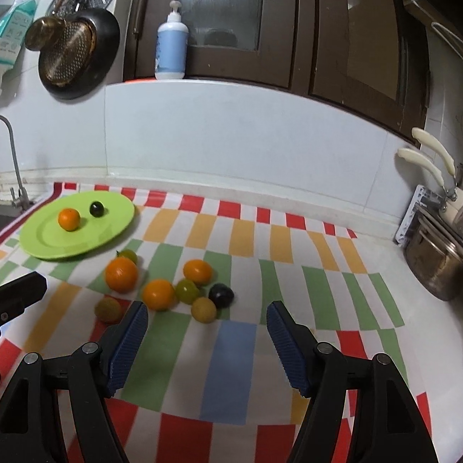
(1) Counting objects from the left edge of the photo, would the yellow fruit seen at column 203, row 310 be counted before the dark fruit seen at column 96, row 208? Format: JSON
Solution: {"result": "no"}
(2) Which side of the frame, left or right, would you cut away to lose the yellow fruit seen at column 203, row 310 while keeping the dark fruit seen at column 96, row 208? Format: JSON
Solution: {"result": "right"}
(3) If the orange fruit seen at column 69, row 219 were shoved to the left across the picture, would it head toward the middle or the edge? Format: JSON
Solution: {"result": "the edge"}
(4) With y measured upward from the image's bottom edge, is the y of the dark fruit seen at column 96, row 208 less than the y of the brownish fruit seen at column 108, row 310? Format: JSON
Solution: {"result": "no"}
